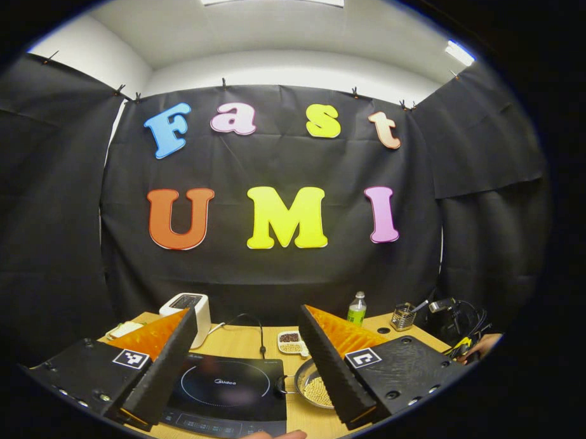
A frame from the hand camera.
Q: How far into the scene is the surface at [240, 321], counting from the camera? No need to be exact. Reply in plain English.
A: 75 cm from the camera.
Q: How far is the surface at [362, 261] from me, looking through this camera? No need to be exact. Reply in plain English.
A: It's 87 cm away.
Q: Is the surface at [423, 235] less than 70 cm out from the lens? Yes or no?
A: no
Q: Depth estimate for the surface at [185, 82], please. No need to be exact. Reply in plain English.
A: The depth is 104 cm.
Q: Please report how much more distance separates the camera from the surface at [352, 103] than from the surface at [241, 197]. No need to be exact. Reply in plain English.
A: About 16 cm.
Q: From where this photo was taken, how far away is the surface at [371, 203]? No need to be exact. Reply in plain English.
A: About 91 cm from the camera.
